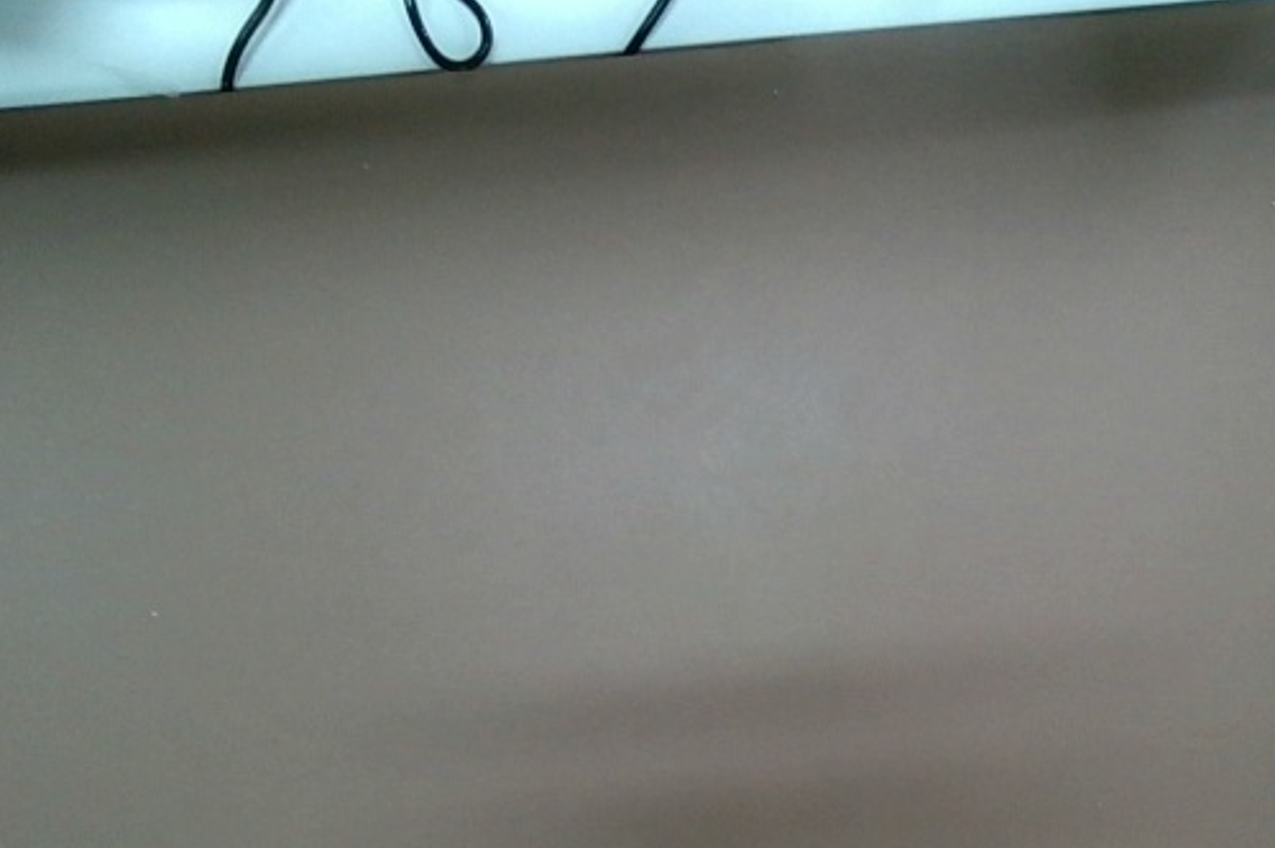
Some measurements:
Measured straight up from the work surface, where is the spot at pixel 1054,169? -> The spot at pixel 1054,169 is 0 mm above the work surface.
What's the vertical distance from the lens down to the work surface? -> The camera is 557 mm above the work surface.
